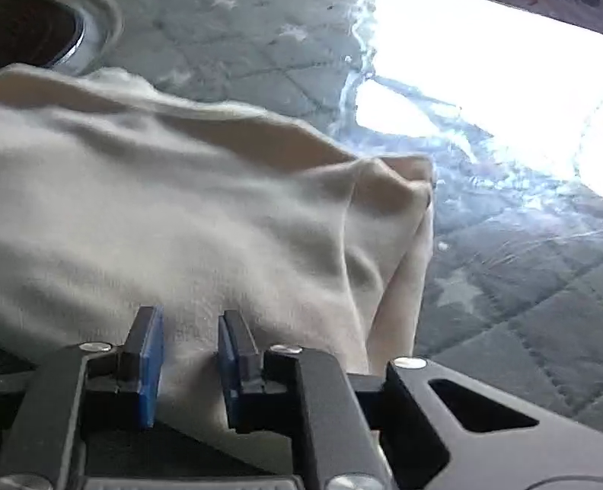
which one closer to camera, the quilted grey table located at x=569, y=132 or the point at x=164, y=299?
The point at x=164, y=299.
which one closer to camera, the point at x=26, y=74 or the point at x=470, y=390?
The point at x=470, y=390.
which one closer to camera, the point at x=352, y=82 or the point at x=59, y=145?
The point at x=59, y=145.
